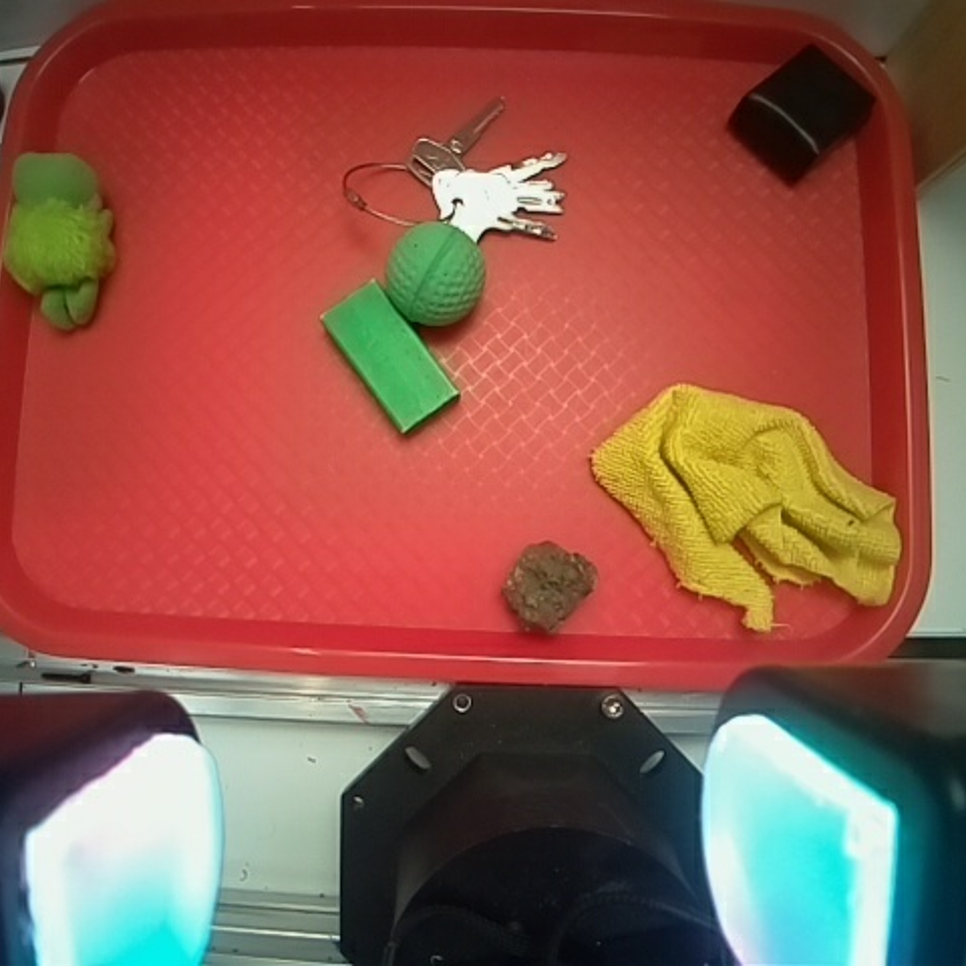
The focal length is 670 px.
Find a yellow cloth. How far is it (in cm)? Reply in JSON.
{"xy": [747, 496], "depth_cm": 25.5}
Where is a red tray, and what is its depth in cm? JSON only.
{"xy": [429, 640], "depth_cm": 27.0}
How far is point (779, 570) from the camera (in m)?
0.265
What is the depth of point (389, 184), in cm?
29.7
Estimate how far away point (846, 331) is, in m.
0.289
